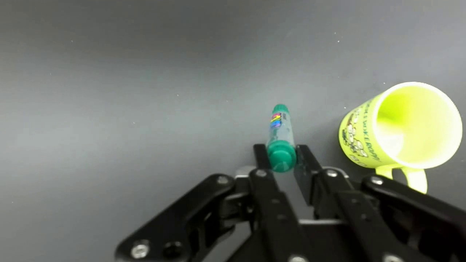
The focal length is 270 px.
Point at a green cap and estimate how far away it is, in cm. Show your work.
Pixel: (280, 150)
Edges: (278, 140), (286, 171)
Size in the image = √((286 - 278)² + (171 - 140)²) = 32 px
Physical size ≈ 2.0 cm
Depth = focal length × physical size / size in the image = 270 × 2.0 / 32 = 16.9 cm
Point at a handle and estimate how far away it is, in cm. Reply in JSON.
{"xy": [415, 174], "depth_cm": 26.7}
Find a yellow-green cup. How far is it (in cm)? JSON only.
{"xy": [400, 133], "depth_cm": 34.1}
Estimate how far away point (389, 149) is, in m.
0.344
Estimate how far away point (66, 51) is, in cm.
38.1
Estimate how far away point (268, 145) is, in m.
0.173
